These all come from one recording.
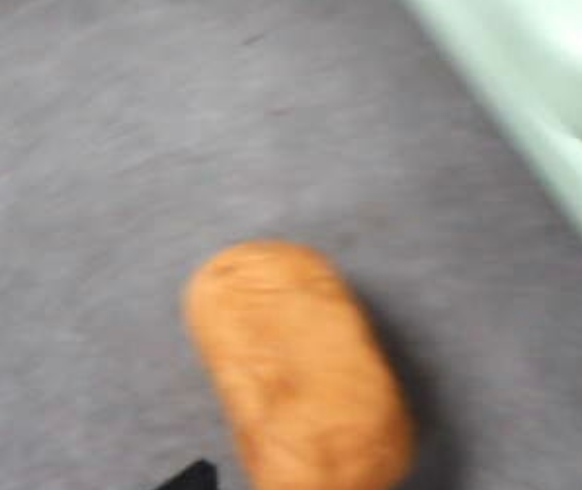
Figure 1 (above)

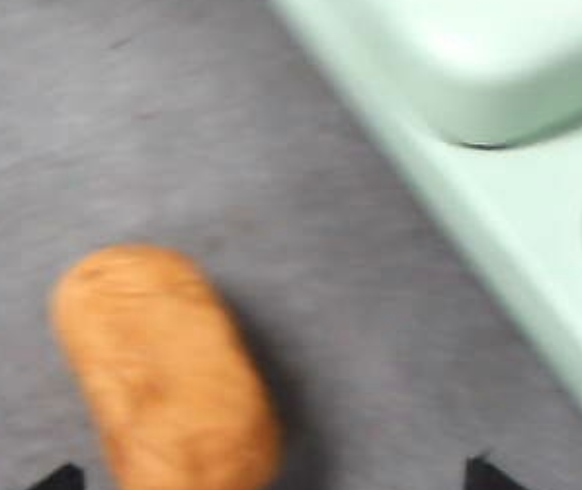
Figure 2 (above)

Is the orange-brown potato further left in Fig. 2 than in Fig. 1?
yes
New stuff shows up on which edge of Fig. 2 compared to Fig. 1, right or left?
right
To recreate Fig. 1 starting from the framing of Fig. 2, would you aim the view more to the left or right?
left
